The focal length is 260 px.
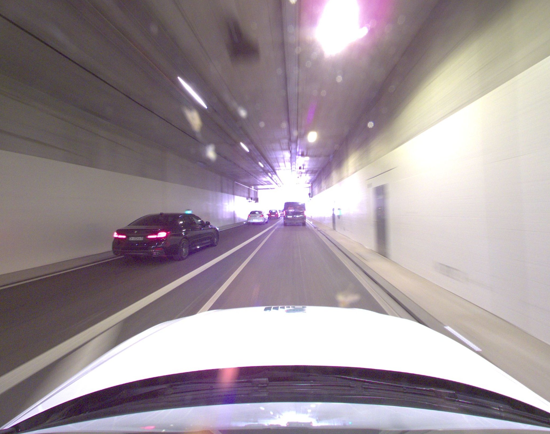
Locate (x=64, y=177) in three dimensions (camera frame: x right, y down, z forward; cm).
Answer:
(-651, -122, 819)

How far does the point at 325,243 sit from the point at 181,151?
383 inches

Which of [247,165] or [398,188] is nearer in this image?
[398,188]

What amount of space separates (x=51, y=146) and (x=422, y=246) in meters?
10.3

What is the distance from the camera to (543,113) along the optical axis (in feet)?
8.65

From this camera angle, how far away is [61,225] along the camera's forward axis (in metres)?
8.04

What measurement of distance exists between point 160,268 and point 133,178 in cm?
601

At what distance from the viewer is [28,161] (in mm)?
7134

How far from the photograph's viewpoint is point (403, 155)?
619 cm

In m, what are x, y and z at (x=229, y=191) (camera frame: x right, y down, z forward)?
(-4.59, -2.62, 26.32)

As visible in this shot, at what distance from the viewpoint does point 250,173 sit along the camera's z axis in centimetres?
2495

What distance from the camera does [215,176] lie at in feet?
72.1

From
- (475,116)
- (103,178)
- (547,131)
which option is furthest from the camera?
(103,178)

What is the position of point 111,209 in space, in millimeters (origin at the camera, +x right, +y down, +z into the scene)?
(-6261, -295, 10150)

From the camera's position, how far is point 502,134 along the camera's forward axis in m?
3.20

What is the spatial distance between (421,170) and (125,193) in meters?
10.8

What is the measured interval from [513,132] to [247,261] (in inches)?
259

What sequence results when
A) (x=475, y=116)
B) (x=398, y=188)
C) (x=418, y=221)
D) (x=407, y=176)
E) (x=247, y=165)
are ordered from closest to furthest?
(x=475, y=116) → (x=418, y=221) → (x=407, y=176) → (x=398, y=188) → (x=247, y=165)

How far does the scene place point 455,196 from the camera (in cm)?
425

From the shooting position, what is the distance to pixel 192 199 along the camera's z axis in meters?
17.5

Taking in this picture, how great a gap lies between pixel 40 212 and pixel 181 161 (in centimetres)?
913

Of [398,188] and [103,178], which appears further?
[103,178]

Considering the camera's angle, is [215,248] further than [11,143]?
Yes
